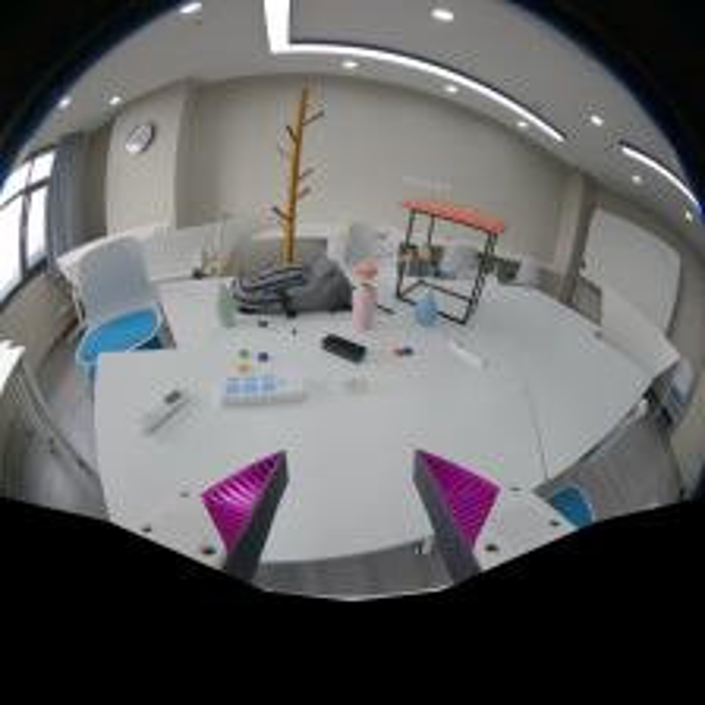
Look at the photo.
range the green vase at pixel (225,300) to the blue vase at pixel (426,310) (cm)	73.8
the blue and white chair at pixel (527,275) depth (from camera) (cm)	303.7
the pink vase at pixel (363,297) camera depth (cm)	91.6
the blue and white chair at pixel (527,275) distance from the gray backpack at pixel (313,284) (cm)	329.4
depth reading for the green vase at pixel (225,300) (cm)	84.8
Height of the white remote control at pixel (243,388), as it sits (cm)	3.2
